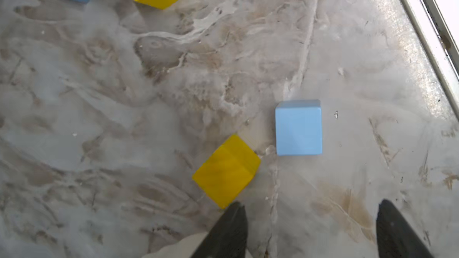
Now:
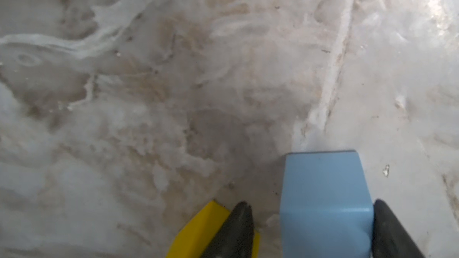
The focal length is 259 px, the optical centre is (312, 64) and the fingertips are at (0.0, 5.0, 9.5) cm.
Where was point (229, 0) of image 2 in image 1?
[257, 17]
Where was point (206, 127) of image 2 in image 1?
[237, 83]
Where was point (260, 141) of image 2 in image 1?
[266, 93]
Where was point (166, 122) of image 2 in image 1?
[216, 80]
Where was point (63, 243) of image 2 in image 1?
[136, 165]
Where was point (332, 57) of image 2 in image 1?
[304, 45]
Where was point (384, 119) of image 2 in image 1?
[333, 81]
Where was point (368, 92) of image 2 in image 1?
[323, 65]
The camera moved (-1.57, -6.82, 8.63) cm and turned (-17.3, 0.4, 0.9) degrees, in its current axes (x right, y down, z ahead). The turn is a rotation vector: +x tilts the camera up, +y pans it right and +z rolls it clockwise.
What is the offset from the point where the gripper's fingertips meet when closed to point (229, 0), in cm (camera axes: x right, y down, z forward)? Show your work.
Match in image 1: (257, 17)
Lens distortion: small
Without the rotation = (257, 17) rotated by (17.3, -0.4, -0.9) degrees = (247, -70)
Parallax in y = -70 − 0 = -70 px
Pixels from centre = -70 − 64 = -134 px
Depth = (focal length × move down − pixels from centre × move ahead) ÷ parallax = (259 × (-6.82) − (-134) × 8.63) ÷ (-70) = (-1766.38 − (-1156.42)) ÷ (-70) = -609.96 ÷ (-70) = 8.7 cm
Right of the camera ≈ -2.8 cm
Down from the camera ≈ -2.0 cm
From the fingertips = (right, down, depth) − fingertips = (-2.8, -2.0, 8.7) − (0.0, 5.0, 9.5) = (-2.8, -7.0, -0.8) cm
Between the fingers? no
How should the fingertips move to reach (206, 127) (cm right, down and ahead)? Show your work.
Match in image 1: (237, 83)
Lens distortion: small
Without the rotation = (237, 83) rotated by (17.3, -0.4, -0.9) degrees = (233, 5)
Parallax in y = 5 − 127 = -122 px
Pixels from centre = 5 − 64 = -59 px
Depth = (focal length × move down − pixels from centre × move ahead) ÷ parallax = (259 × (-6.82) − (-59) × 8.63) ÷ (-122) = (-1766.38 − (-509.17)) ÷ (-122) = -1257.21 ÷ (-122) = 10.3 cm
Right of the camera ≈ -4.2 cm
Down from the camera ≈ 2.3 cm
From the fingertips = (right, down, depth) − fingertips = (-4.2, 2.3, 10.3) − (0.0, 5.0, 9.5) = (-4.2, -2.7, 0.8) cm
Between the fingers? no
